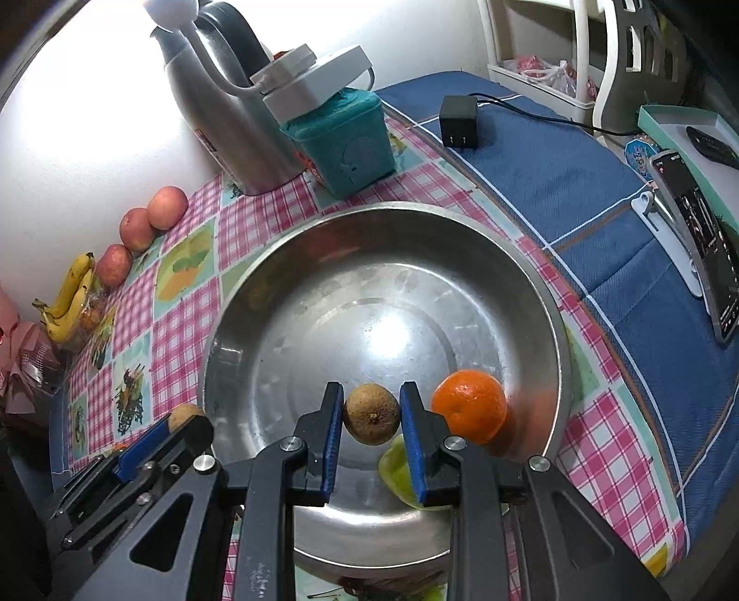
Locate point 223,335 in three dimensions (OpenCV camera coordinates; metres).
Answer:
(-0.106, 0.013, 0.188)

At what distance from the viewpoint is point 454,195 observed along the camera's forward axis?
0.214 meters

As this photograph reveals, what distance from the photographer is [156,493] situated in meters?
0.069

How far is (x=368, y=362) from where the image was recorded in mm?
178

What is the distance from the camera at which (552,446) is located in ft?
0.325

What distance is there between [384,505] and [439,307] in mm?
127

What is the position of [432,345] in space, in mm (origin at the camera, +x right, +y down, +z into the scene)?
(39, 17, 170)

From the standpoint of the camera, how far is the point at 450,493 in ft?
0.210

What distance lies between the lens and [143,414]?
22.1 cm

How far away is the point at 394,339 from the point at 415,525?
0.375 feet

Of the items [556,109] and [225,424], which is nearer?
[225,424]

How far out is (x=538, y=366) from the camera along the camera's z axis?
127 mm

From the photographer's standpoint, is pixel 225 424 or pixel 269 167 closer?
pixel 225 424

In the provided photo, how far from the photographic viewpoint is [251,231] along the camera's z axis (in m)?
0.268

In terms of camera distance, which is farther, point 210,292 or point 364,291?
point 210,292

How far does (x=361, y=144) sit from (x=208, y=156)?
1.030ft

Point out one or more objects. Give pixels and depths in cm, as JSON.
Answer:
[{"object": "charger", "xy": [457, 123], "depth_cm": 21.1}, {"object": "bowl", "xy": [384, 222], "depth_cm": 18.7}, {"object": "green fruit", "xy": [397, 472], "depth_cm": 11.7}, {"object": "brown fruit", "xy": [371, 414], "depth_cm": 10.5}]

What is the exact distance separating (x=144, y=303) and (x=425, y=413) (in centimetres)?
37.7
